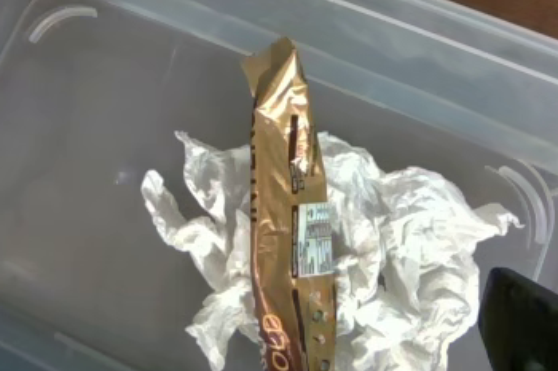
Tell me whether the brown-and-gold wrapper seen at <290, 242> is left or right of the end effector. Reply in plain English. -> The brown-and-gold wrapper seen at <290, 242> lies to the gripper's right.
How far apart sideways are the gripper tips and the white label seen at <316, 263>, and in what direction, in cm? Reply in plain English. -> The arm's lateral step to align the jaws with the white label seen at <316, 263> is 3.5cm right.
In the direction the gripper is pointing, how far off is the white label seen at <316, 263>, in cm? Reply in plain English. -> The fingertips would draw level with the white label seen at <316, 263> after a forward move of 9.4cm.
